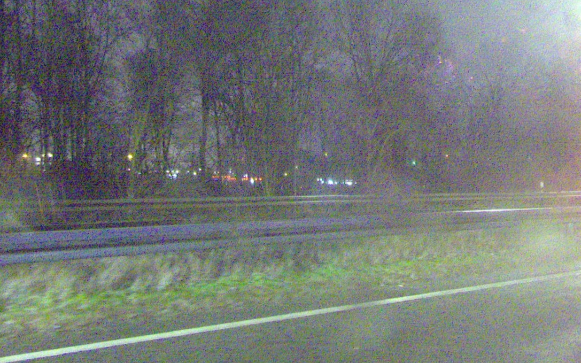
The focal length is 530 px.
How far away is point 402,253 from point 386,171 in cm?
2020

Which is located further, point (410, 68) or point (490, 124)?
point (490, 124)

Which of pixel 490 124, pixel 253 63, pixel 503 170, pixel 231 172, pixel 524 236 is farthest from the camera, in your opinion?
pixel 490 124

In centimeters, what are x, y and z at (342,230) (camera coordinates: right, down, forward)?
(72, 67, 744)

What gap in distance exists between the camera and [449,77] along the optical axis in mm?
42220

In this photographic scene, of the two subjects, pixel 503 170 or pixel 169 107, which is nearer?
pixel 169 107

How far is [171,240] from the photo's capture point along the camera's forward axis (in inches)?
240

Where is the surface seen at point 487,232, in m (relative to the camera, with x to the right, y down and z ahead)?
(3.48, 0.86, 9.38)

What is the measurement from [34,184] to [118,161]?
17.9ft

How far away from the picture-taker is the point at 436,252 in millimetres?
8182

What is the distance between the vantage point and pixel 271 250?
23.3ft

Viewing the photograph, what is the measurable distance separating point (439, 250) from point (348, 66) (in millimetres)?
17238

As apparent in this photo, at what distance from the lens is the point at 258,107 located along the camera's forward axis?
1070 inches

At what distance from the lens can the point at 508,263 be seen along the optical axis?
7.87 metres

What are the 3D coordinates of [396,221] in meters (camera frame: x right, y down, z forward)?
(1.61, 0.58, 8.01)

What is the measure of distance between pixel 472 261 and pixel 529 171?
89.5 ft

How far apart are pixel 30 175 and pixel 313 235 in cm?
1390

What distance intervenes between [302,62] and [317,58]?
4389 millimetres

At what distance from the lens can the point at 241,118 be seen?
2743 centimetres

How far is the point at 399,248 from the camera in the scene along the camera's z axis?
7.98 m

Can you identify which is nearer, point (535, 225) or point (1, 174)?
point (535, 225)

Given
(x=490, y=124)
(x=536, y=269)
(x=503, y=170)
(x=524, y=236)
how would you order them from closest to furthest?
1. (x=536, y=269)
2. (x=524, y=236)
3. (x=503, y=170)
4. (x=490, y=124)

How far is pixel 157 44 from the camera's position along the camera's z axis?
22.2 m
